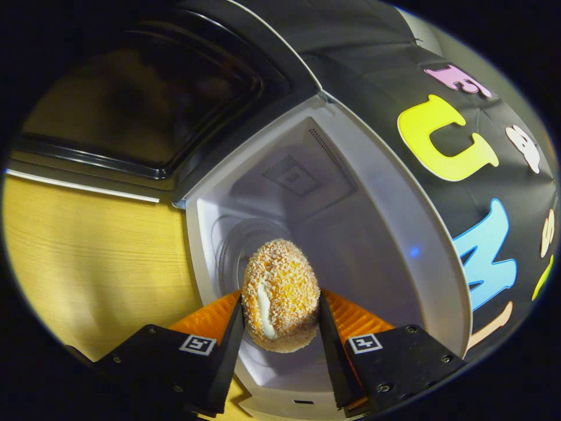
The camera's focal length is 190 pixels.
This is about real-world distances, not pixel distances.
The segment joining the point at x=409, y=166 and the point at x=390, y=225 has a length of 19.5 inches.
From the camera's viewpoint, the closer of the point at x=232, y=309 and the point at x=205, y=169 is the point at x=232, y=309.
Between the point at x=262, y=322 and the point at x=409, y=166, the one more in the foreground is the point at x=262, y=322.
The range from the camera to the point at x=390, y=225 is 3.8 inches.
